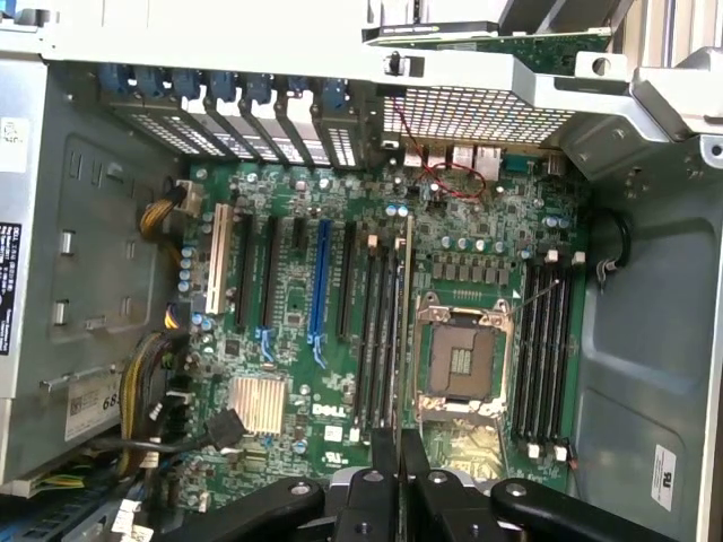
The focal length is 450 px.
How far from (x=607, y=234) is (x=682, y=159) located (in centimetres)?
10.4

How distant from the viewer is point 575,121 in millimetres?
263

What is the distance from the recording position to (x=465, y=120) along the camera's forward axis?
0.283m

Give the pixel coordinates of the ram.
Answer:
(404,329)

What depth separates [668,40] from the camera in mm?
366

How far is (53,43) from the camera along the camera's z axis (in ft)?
0.691

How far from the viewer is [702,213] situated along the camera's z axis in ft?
0.733

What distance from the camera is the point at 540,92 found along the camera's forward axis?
0.216 metres

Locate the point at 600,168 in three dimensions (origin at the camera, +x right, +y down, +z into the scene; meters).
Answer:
(0.152, -0.068, 0.279)

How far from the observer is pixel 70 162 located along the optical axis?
0.775 feet

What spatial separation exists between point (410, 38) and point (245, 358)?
0.873 feet

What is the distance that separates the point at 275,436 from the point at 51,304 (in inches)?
7.49

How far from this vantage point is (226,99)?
0.810 ft

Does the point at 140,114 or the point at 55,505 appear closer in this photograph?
the point at 140,114

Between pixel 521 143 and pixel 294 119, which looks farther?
pixel 521 143

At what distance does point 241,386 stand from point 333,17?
0.318 metres

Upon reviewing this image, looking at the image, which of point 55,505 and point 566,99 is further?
point 55,505

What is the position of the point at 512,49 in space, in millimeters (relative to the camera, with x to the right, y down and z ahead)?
(100, -150, 291)
